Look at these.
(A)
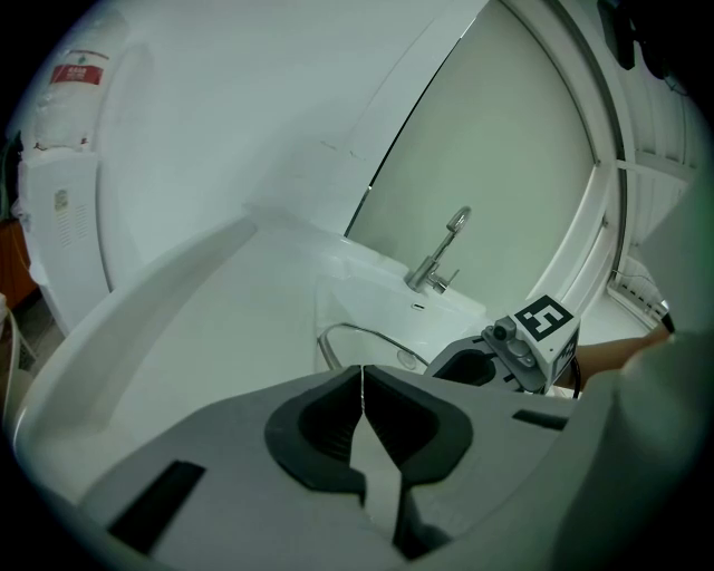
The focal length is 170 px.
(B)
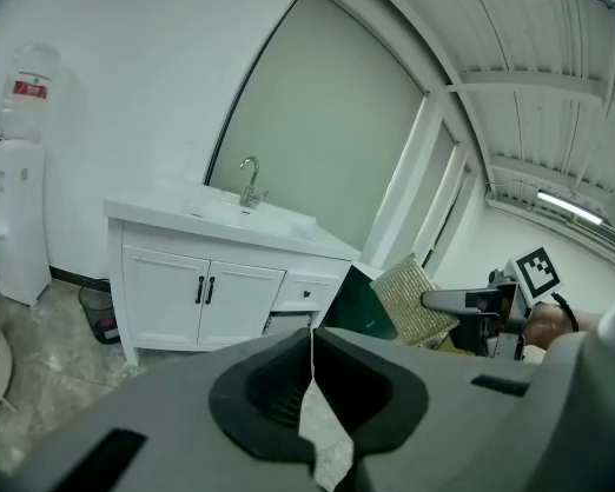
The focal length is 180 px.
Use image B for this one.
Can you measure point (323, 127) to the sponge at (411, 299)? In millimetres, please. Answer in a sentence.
It's about 1359 millimetres.

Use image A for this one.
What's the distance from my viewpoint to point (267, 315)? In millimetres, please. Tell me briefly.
Somewhere near 192 millimetres.

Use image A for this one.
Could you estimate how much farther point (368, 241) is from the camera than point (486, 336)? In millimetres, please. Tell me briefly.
Just about 427 millimetres.

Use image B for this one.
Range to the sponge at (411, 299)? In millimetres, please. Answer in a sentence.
The camera is 232 millimetres from the sponge at (411, 299).

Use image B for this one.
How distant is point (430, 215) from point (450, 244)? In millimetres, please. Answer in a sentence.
I get 887 millimetres.

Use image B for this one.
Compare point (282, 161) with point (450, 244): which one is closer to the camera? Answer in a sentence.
Point (282, 161) sits closer.

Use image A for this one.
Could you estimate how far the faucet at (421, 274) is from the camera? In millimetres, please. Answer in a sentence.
I'd estimate 488 millimetres.

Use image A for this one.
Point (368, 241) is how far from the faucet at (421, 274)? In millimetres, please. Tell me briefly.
roughly 235 millimetres

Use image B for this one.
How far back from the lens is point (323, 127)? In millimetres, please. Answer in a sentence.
Point (323, 127) sits about 1185 millimetres away.

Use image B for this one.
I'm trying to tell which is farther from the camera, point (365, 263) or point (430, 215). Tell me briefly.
Probably point (430, 215).

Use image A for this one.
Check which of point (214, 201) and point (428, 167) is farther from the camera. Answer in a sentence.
Point (428, 167) is farther.

